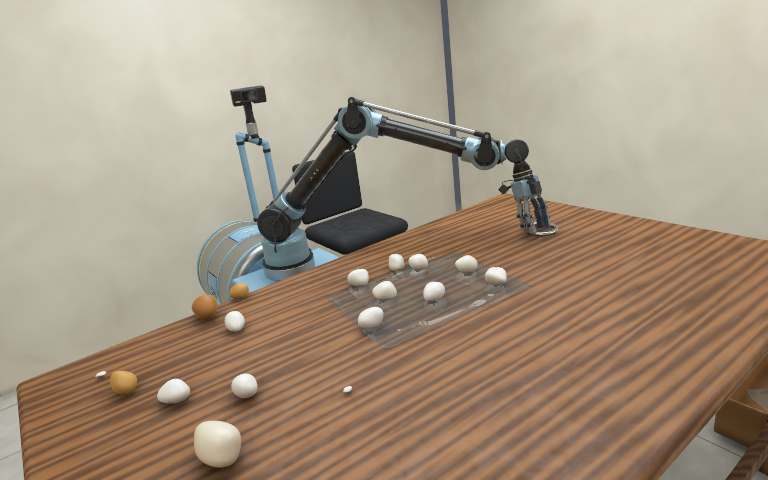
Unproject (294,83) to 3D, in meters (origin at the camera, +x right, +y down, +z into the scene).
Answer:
(-0.550, -0.962, 3.057)

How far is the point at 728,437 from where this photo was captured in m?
1.69

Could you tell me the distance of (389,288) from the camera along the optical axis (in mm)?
1327

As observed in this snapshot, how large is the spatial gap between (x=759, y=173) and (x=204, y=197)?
9.423 ft

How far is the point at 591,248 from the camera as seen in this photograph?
149.7 centimetres

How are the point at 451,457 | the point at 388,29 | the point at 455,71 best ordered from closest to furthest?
the point at 451,457 → the point at 388,29 → the point at 455,71

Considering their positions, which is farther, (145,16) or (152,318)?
(152,318)

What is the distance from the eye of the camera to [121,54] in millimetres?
2474

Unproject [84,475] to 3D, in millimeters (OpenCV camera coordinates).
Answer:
(-527, 415, 876)

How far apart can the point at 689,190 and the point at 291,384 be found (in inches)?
97.91

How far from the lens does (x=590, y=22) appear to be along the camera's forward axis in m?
2.79

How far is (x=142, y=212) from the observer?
2690 millimetres

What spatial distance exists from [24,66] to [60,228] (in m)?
0.76

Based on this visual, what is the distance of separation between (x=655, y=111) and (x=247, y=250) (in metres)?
2.23

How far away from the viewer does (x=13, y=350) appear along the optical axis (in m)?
2.47

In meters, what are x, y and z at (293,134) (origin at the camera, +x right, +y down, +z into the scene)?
(-0.569, -0.663, 3.126)

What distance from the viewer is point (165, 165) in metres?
2.71

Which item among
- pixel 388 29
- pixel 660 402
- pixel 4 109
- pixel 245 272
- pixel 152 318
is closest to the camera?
pixel 660 402

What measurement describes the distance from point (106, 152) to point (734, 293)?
267.4 cm

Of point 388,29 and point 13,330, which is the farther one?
point 388,29

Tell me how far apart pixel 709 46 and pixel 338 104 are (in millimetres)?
2060

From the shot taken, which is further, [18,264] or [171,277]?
[171,277]

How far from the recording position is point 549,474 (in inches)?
29.86
